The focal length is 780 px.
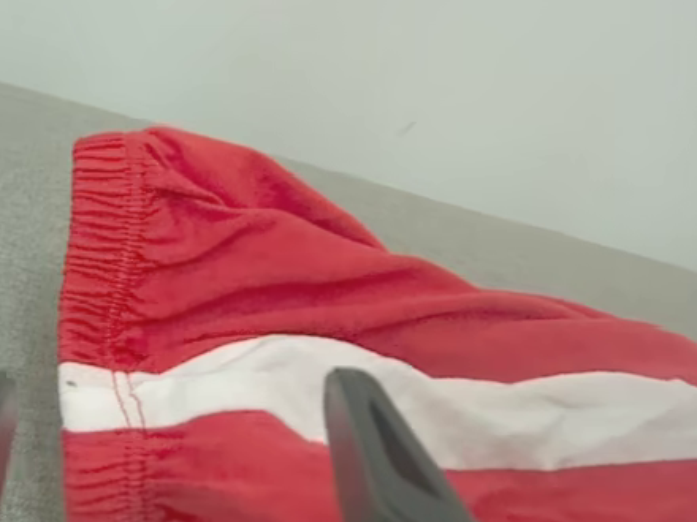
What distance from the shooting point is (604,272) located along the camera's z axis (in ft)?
1.564

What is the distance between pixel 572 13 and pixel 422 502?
61.0 cm

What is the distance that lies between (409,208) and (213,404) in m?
0.305

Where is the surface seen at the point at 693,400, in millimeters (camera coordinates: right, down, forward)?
(97, 41, 242)

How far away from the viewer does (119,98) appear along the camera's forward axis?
0.582 meters

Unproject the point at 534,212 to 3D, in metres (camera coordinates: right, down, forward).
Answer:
(0.152, -0.037, 0.711)

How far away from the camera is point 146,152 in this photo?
8.03 inches

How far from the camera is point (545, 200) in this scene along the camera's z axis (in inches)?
27.90

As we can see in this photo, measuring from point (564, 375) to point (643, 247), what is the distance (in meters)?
0.551

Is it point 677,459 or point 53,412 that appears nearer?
point 53,412

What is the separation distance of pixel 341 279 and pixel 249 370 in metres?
0.047

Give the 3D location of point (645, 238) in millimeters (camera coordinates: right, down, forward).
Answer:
(252, -16, 749)

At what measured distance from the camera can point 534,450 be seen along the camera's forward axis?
222 mm

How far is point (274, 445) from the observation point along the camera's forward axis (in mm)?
169

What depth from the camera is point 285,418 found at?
0.591ft

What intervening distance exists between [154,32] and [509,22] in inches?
10.27

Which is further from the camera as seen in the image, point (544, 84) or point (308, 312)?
point (544, 84)

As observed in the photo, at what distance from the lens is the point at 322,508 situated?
16.1cm

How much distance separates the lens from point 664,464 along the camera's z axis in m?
0.236

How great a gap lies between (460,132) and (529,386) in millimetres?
453

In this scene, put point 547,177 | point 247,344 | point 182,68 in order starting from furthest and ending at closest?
point 547,177 > point 182,68 > point 247,344

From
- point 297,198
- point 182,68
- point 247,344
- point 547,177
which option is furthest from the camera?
point 547,177

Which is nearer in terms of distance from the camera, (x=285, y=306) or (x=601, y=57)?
(x=285, y=306)
